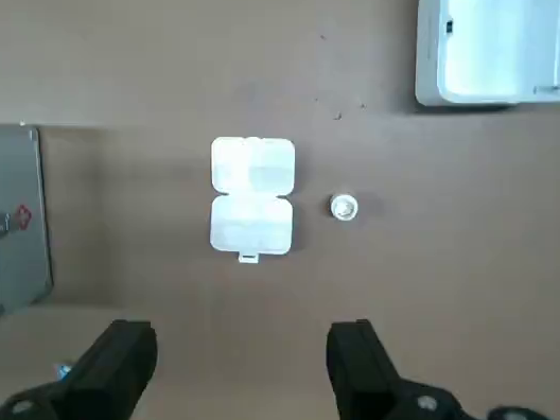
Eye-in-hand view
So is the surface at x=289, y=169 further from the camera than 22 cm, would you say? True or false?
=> true
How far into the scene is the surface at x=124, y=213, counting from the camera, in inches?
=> 23.1 in
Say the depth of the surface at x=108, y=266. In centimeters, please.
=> 60.3 cm
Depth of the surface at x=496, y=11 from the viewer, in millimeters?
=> 490 mm
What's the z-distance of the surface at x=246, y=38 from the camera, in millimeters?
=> 528 mm
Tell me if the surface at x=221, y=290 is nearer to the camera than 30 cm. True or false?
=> false
